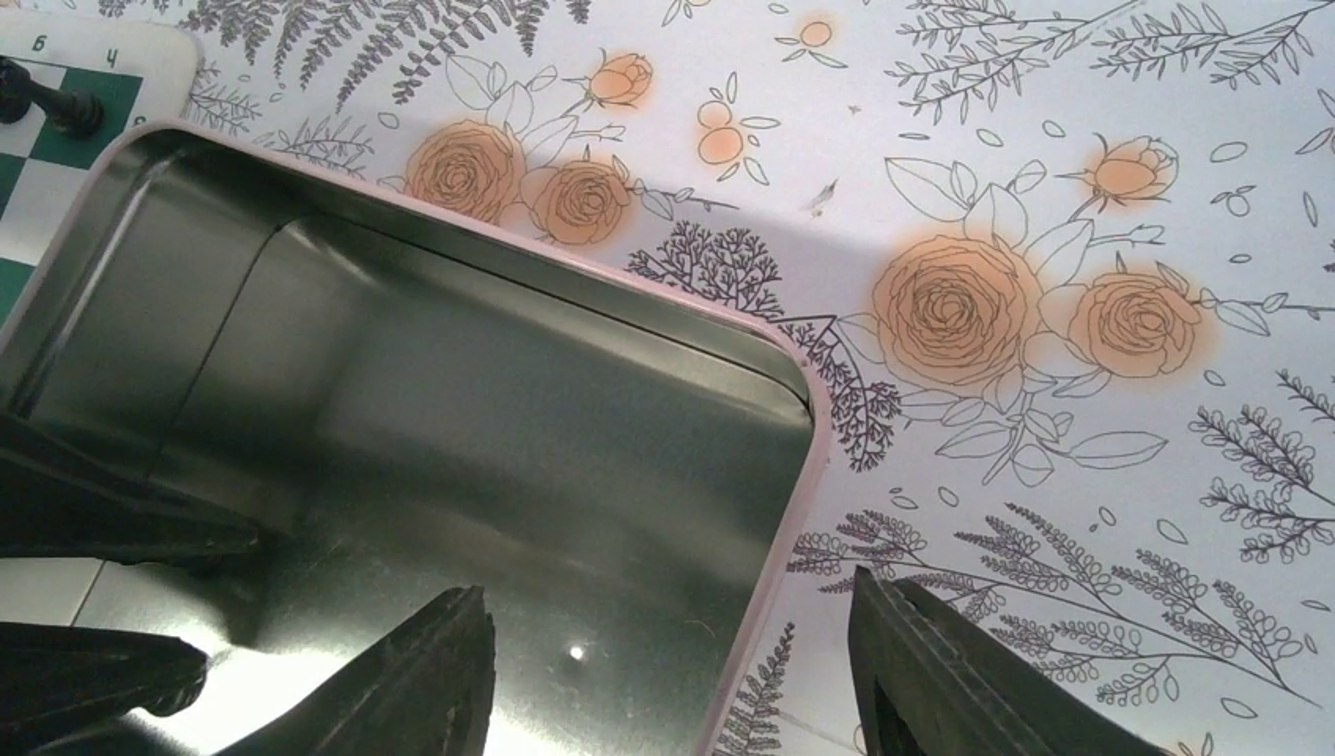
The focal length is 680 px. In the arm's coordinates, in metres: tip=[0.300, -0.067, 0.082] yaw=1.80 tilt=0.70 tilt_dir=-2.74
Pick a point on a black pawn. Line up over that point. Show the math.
Black pawn: pixel (71, 109)
Spot straight below the gripper: (731, 593)
Offset right in the image: about -0.226 m
Offset up in the image: about 0.161 m
Image right, in the arm's axes = (cos(yaw), sin(yaw)) = (cos(1.80), sin(1.80)) = (-0.227, 0.974)
Image up, in the arm's axes = (-sin(yaw), cos(yaw)) = (-0.974, -0.227)
Move = offset right * image right + offset up * image up = -0.226 * (-0.227, 0.974) + 0.161 * (-0.974, -0.227) = (-0.106, -0.257) m
New position = tip + move = (0.300, -0.067) + (-0.106, -0.257) = (0.194, -0.324) m
Distance to move = sqrt((-0.106)^2 + (-0.257)^2) = 0.278 m
Lined up to begin with (within 0.02 m)? 0.278 >= 0.02, so no
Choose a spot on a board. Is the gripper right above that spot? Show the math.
Board: pixel (126, 62)
Spot straight below the gripper: (731, 593)
Offset right in the image: about -0.214 m
Offset up in the image: about 0.181 m
Image right, in the arm's axes = (cos(yaw), sin(yaw)) = (cos(1.80), sin(1.80)) = (-0.227, 0.974)
Image up, in the arm's axes = (-sin(yaw), cos(yaw)) = (-0.974, -0.227)
Move = offset right * image right + offset up * image up = -0.214 * (-0.227, 0.974) + 0.181 * (-0.974, -0.227) = (-0.128, -0.250) m
New position = tip + move = (0.300, -0.067) + (-0.128, -0.250) = (0.172, -0.317) m
Distance to move = sqrt((-0.128)^2 + (-0.250)^2) = 0.281 m
Lined up (within 0.02 m)? 0.281 >= 0.02, so no
